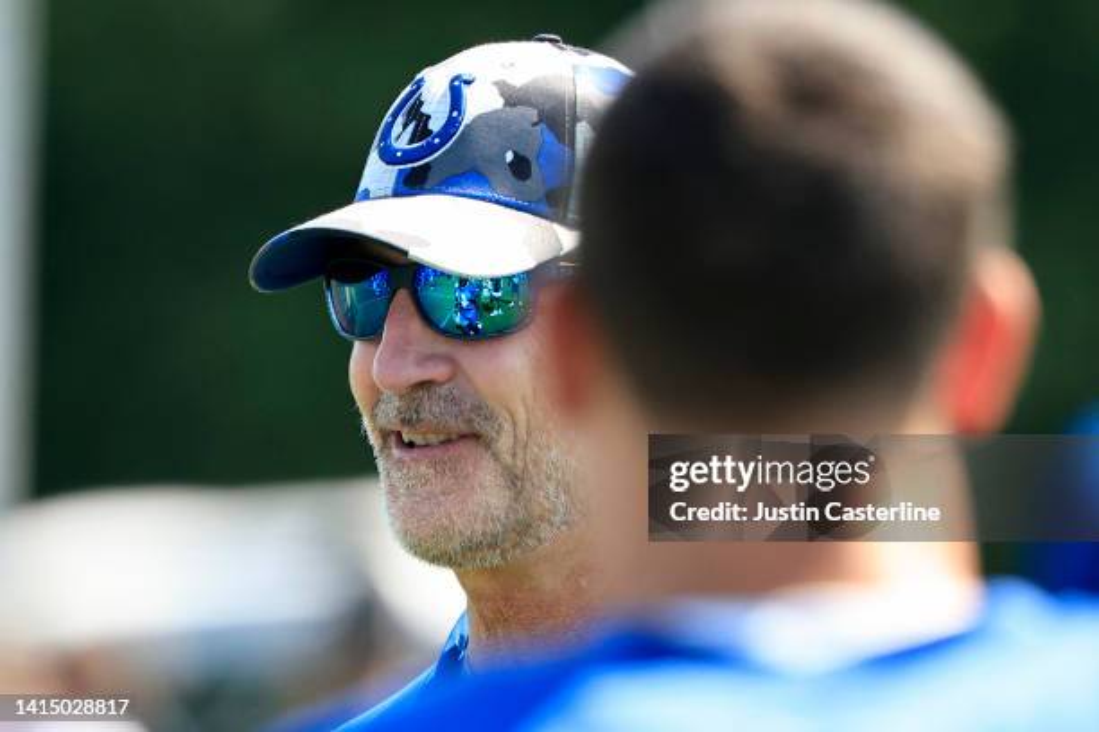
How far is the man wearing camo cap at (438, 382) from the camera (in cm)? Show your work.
Edge pixels: (443, 60), (399, 703)
Actual size ≈ 29.3 cm
Size in the image = sqrt((443 - 399)^2 + (703 - 60)^2) = 645 px
Focal length ≈ 14440 px
Depth = focal length * actual size / size in the image = 14440 * 29.3 / 645 = 656.0 cm
